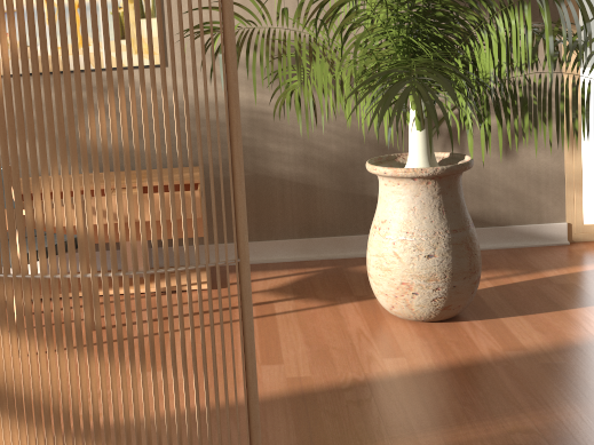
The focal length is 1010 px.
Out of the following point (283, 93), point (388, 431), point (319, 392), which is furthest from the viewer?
point (283, 93)

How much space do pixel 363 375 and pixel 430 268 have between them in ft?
2.21

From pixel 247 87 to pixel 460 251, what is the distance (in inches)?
70.0

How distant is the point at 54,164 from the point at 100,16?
3453 mm

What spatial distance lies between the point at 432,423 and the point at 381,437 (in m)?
0.21

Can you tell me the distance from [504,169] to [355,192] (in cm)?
86

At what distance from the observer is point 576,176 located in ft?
19.6

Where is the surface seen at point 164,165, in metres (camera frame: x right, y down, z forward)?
(-0.76, -0.33, 5.81)

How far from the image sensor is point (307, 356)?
4.35 meters

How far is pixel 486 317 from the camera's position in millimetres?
4768

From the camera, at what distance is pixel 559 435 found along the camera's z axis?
3.52m

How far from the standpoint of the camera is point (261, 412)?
12.4ft

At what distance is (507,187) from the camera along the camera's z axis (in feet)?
19.6

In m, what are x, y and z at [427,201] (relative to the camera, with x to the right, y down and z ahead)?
(0.57, -0.09, 4.55)

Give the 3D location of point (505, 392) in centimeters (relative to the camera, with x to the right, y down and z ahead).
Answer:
(76, 62, 389)

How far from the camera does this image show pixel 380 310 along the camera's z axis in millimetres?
4936

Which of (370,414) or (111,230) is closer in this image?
(111,230)

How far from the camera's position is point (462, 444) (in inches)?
137

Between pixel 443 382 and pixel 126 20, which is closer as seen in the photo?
pixel 126 20

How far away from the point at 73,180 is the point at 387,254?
8.05ft

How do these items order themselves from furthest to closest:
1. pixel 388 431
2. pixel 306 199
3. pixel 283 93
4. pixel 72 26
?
pixel 306 199, pixel 283 93, pixel 388 431, pixel 72 26

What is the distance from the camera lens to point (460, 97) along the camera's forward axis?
4.47 metres

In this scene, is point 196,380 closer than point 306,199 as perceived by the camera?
Yes
